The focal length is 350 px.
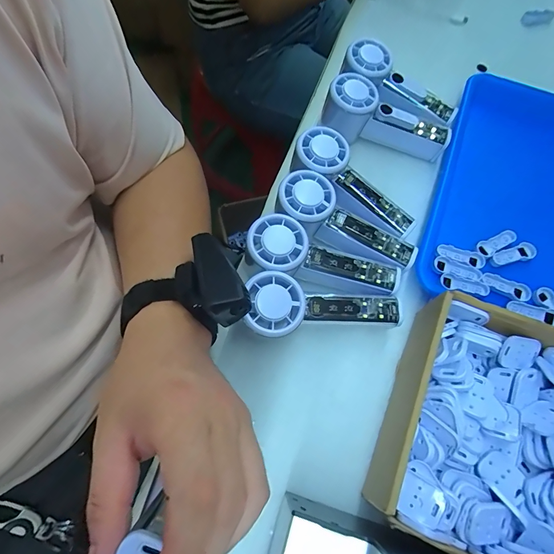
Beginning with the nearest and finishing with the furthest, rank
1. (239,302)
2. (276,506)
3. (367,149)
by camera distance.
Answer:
(239,302), (276,506), (367,149)

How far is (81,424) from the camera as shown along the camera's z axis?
1.048 feet

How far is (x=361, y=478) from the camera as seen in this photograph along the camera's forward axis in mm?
313

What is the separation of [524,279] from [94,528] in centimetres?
41.9

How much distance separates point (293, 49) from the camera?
29.32 inches

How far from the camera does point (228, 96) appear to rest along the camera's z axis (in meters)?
0.770

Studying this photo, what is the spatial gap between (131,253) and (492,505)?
0.350m

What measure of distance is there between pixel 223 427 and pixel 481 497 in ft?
0.739

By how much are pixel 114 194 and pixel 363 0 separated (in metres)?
0.558

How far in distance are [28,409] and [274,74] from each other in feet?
2.477

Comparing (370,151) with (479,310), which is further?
(370,151)

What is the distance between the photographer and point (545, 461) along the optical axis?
29.4 centimetres

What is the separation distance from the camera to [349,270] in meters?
0.344

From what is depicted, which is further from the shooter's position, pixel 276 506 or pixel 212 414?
pixel 276 506

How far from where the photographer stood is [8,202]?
7.96 inches

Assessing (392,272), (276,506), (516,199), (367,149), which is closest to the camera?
(276,506)

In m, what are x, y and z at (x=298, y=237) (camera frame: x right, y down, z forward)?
(0.021, -0.037, 0.335)

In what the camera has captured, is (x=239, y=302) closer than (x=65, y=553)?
Yes

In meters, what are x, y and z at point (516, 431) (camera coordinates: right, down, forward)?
(0.203, 0.131, 0.300)

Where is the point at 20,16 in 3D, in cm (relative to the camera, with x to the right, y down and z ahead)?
(-12.9, -13.1, 17.8)

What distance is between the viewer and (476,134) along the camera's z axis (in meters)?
0.597

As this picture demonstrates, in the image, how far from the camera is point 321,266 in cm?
34.0

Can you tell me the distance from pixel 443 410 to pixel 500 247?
8.42 inches
